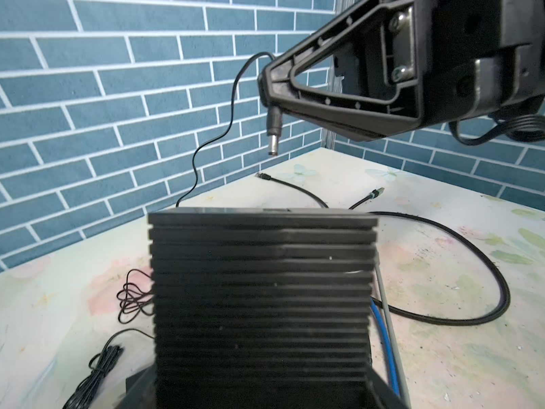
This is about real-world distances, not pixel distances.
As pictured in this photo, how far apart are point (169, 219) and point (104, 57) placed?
0.469m

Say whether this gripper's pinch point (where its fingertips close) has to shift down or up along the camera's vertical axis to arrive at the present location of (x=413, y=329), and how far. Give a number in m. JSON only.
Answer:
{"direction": "down", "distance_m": 0.083}

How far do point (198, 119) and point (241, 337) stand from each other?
53.4 centimetres

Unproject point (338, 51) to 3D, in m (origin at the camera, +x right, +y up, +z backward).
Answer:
(0.039, 0.086, -0.150)

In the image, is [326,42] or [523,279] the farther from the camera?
[523,279]

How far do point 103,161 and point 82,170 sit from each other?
0.123ft

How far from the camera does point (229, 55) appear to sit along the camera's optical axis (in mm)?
528

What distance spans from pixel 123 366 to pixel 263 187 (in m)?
0.431

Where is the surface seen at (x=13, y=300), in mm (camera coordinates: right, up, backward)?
(-386, -132, -302)

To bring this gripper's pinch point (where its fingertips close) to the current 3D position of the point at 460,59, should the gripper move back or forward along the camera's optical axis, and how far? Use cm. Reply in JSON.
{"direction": "forward", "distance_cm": 2.5}

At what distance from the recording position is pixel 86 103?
386 mm

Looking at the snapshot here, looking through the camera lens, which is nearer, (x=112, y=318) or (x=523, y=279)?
(x=112, y=318)

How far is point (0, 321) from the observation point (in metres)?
0.275

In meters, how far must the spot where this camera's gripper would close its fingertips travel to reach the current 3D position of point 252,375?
0.024

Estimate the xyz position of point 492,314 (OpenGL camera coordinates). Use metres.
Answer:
(0.269, -0.126, -0.291)

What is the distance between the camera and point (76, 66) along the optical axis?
36.3 centimetres

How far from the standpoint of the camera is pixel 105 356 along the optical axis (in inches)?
9.09

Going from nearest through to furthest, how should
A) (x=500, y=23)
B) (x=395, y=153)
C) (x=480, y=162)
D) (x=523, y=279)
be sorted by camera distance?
(x=500, y=23) → (x=523, y=279) → (x=480, y=162) → (x=395, y=153)

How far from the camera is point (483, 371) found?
24.0 centimetres

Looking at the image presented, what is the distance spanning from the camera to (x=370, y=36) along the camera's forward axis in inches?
5.14

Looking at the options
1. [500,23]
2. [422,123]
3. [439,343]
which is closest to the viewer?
[500,23]

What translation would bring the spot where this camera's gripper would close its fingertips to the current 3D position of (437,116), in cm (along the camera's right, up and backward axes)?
(8.6, 9.7, -3.1)

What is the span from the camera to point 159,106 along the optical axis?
464mm

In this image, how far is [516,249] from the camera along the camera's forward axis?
395 mm

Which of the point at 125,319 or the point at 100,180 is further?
the point at 100,180

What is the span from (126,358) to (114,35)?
459 mm

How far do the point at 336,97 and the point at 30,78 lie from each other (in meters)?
0.464
